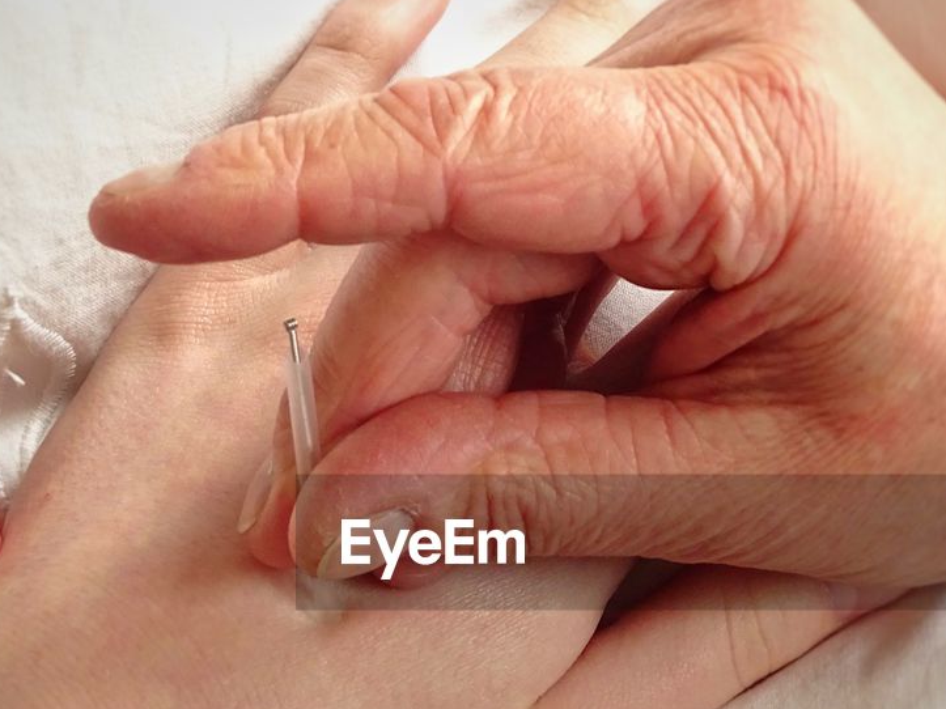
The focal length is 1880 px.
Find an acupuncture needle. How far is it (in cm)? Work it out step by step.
Position in the image: (306, 462)
Opposite edges: (293, 318), (319, 615)
Span in the image = √((319 - 293)² + (615 - 318)²) = 298 px
True span ≈ 4.4 cm
Distance = focal length × true span / span in the image = 1880 × 4.4 / 298 = 27.8 cm
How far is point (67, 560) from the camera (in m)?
0.294
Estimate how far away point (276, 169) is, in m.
0.249
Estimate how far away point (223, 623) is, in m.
0.287
